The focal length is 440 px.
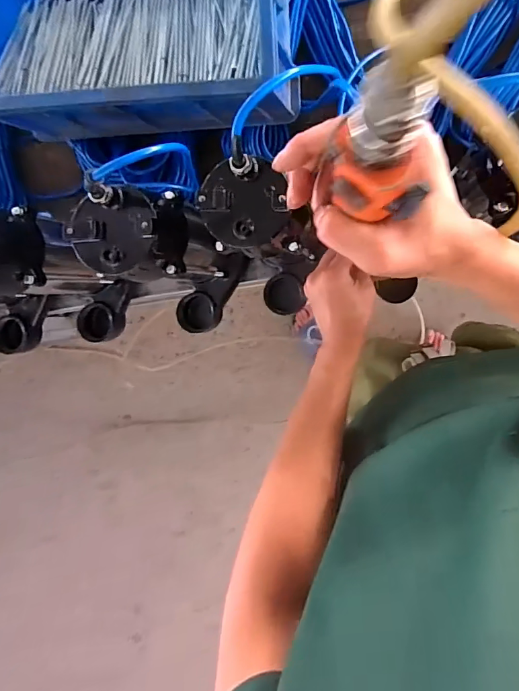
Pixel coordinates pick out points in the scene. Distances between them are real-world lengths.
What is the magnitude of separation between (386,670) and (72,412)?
1.478 metres

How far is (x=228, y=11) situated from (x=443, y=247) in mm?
459

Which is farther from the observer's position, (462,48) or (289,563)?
(462,48)

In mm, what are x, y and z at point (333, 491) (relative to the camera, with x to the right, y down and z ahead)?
(71, 127, 427)

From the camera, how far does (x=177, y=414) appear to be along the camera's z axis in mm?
1676

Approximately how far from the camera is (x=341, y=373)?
0.479 meters

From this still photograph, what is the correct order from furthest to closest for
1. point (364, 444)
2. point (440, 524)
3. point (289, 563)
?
point (364, 444)
point (289, 563)
point (440, 524)

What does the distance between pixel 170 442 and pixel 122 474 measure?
209 millimetres

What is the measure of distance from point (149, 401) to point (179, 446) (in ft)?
0.797

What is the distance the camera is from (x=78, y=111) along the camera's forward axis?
0.556 meters

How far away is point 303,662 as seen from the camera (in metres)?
0.294

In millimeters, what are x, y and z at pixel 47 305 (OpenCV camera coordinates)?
(-305, -68, 713)

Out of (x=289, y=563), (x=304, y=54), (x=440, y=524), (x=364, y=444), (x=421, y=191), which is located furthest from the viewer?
(x=304, y=54)

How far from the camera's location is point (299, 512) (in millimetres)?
396

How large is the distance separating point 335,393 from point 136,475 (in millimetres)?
1503

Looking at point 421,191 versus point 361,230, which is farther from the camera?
point 361,230

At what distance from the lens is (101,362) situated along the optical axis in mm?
1512

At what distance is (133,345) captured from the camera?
4.783 feet

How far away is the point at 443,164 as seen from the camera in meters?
0.228

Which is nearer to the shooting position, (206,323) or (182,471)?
(206,323)

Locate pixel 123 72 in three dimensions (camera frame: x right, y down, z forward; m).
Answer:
(-0.174, -0.353, 0.549)

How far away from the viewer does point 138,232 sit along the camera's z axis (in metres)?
0.413

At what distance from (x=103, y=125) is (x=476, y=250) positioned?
0.535m
